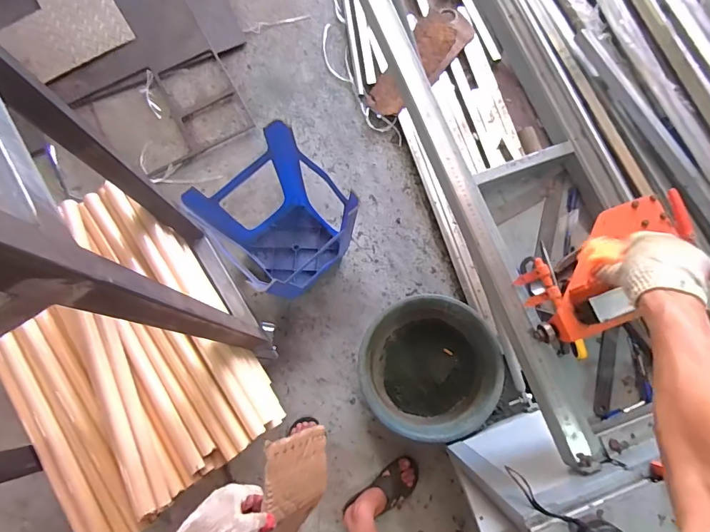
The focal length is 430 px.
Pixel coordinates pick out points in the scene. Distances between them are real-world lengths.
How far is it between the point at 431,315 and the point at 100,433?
864 millimetres

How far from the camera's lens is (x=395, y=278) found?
1.396 meters

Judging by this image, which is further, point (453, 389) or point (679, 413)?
point (453, 389)

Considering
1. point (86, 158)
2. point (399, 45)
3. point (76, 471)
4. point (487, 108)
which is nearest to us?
point (86, 158)

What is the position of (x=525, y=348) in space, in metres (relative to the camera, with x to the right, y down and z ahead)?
(0.293, 0.142, 0.736)

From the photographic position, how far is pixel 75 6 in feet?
5.293

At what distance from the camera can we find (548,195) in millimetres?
840

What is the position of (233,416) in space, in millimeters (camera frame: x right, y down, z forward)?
(-215, 268, 760)

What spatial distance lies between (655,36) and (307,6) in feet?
3.899

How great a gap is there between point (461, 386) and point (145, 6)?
177.2 centimetres

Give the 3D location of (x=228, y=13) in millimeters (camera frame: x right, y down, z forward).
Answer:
(-477, -953, 1612)

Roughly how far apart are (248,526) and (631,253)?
0.580 meters

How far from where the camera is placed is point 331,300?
1409 mm

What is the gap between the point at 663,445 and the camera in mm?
351

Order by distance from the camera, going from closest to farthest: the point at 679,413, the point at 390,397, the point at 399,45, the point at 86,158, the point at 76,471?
the point at 679,413 → the point at 86,158 → the point at 76,471 → the point at 399,45 → the point at 390,397

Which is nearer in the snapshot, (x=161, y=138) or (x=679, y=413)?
(x=679, y=413)

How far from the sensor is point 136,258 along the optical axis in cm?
86.4

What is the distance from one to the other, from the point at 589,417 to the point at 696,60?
48.34 inches

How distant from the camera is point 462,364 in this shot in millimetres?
1324

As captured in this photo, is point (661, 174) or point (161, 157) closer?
point (661, 174)

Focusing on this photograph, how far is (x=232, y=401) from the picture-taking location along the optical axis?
76.5 cm

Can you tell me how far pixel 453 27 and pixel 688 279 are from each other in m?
1.404

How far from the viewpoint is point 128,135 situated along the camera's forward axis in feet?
5.050
